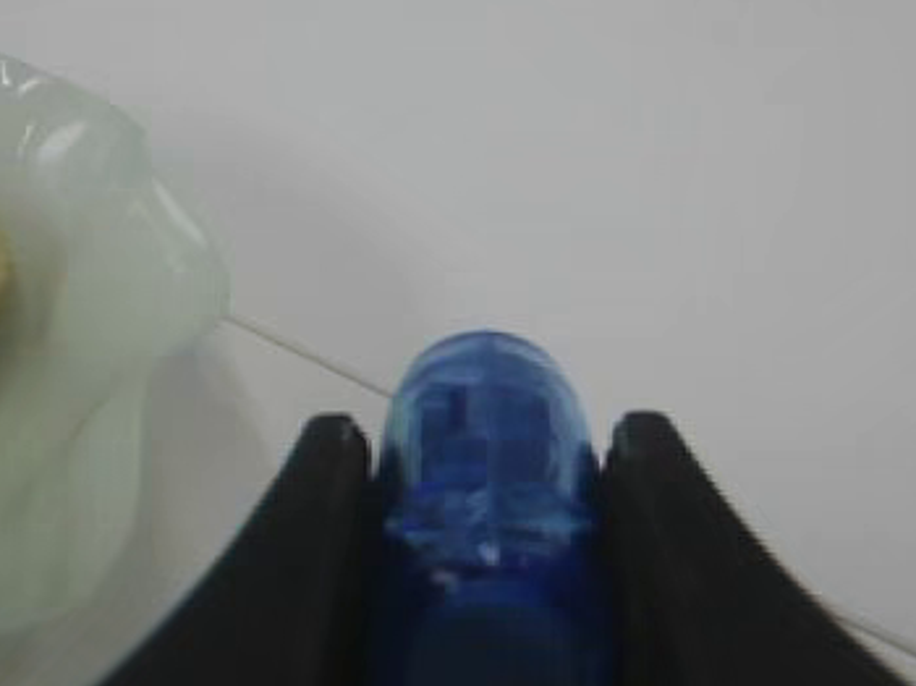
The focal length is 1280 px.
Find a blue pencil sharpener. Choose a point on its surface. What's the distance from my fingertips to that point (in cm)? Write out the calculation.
Where the fingertips would meet: at (479, 450), depth ≈ 12.1 cm
Blue pencil sharpener: at (482, 590), depth ≈ 9.5 cm
Forward = object depth - fingertip depth = 9.5 - 12.1 = -2.6 cm
Right of the fingertips ≈ 0.0 cm
Down from the fingertips ≈ 0.5 cm
Straight-line distance = √(forward² + right² + down²) = √((-2.6)² + 0.0² + 0.5²) = 2.6 cm
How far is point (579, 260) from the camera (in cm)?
38.5
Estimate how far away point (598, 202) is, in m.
0.407
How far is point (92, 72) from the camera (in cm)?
44.2
